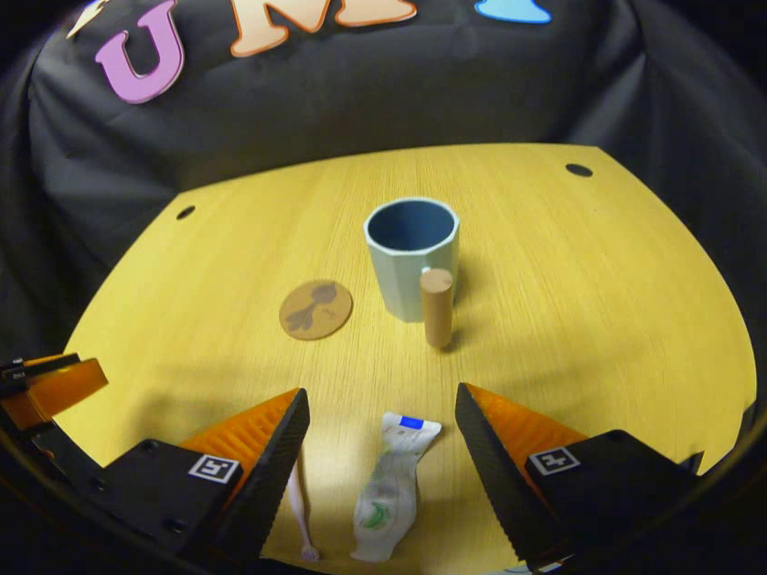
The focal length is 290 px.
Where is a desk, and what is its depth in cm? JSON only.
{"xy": [570, 316], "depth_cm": 23.8}
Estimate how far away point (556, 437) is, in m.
0.080
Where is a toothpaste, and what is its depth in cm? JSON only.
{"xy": [389, 490], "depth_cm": 15.4}
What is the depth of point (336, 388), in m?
0.234
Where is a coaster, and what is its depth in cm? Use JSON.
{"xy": [315, 309], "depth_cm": 30.2}
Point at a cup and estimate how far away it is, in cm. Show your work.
Position in the image: (411, 252)
Endpoints: (371, 260), (455, 260)
Apparent size = 455 - 371 = 84 px
Real size ≈ 6.4 cm
Depth = focal length × real size / apparent size = 290 × 6.4 / 84 = 22.1 cm
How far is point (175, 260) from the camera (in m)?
0.432
